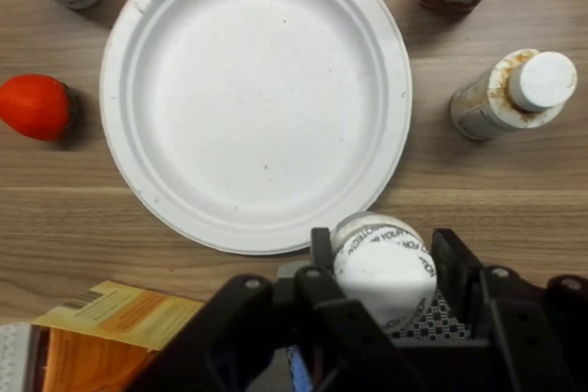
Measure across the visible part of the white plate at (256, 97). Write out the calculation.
Physical size ≈ 21.2 cm
Opposite edges: (104, 127), (408, 127)
Apparent size = 408 − 104 = 304 px
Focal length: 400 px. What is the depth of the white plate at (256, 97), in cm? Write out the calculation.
Depth = focal length × physical size ÷ apparent size = 400 × 21.2 ÷ 304 = 27.9 cm
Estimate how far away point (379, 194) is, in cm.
29.4
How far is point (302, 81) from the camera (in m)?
0.290
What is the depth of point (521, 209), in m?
0.289
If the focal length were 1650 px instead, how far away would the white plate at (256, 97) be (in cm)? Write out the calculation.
Depth = focal length × physical size ÷ apparent size = 1650 × 21.2 ÷ 304 = 115.1 cm
